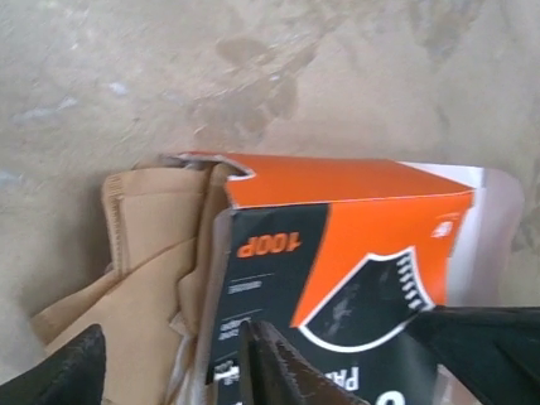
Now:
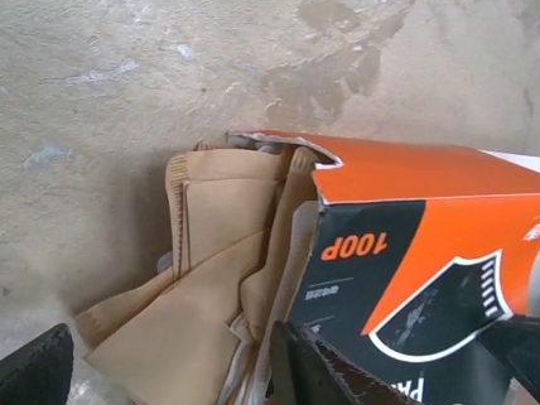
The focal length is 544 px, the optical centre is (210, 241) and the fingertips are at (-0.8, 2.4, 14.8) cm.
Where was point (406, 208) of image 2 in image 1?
[313, 210]
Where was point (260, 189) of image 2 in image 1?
[187, 201]
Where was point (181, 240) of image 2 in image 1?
[119, 247]
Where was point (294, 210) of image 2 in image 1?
[215, 217]
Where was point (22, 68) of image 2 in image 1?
out of view
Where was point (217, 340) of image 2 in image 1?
[160, 336]
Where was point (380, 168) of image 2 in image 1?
[289, 177]
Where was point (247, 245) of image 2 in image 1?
[180, 250]
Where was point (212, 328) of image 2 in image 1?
[154, 325]
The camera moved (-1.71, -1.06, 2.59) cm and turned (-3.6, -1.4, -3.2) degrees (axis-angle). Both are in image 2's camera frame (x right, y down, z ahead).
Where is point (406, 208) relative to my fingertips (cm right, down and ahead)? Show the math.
In image 1: (313, 210)
Lens distortion: small
Without the rotation = (313, 210) rotated by (3.6, 1.4, 3.2) degrees = (330, 182)
Shift in x = 330 − 406 = -76 px
Pixels from centre = 330 − 210 = 120 px
Depth = (focal length × move right − pixels from centre × move ahead) / shift = (544 × (-1.71) − 120 × 2.59) / (-76) = (-930.24 − 310.8) / (-76) = -1241.04 / (-76) = 16.3 cm
Right of the camera = (x − centre x) × depth / focal length = (406 − 210) × 16.3 / 544 = 5.9 cm
Down from the camera = (y − centre y) × depth / focal length = (208 − 241) × 16.3 / 544 = -1.0 cm
From the fingertips = (right, down, depth) − fingertips = (5.9, -1.0, 16.3) − (-0.8, 2.4, 14.8) = (6.7, -3.4, 1.5) cm
Between the fingers? no
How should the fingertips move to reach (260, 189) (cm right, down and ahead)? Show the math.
In image 1: (187, 201)
Lens distortion: small
Without the rotation = (187, 201) rotated by (3.6, 1.4, 3.2) degrees = (203, 166)
Shift in x = 203 − 260 = -57 px
Pixels from centre = 203 − 210 = -7 px
Depth = (focal length × move right − pixels from centre × move ahead) / shift = (544 × (-1.71) − (-7) × 2.59) / (-57) = (-930.24 − (-18.13)) / (-57) = -912.11 / (-57) = 16.0 cm
Right of the camera = (x − centre x) × depth / focal length = (260 − 210) × 16.0 / 544 = 1.5 cm
Down from the camera = (y − centre y) × depth / focal length = (189 − 241) × 16.0 / 544 = -1.5 cm
From the fingertips = (right, down, depth) − fingertips = (1.5, -1.5, 16.0) − (-0.8, 2.4, 14.8) = (2.3, -3.9, 1.2) cm
Between the fingers? no
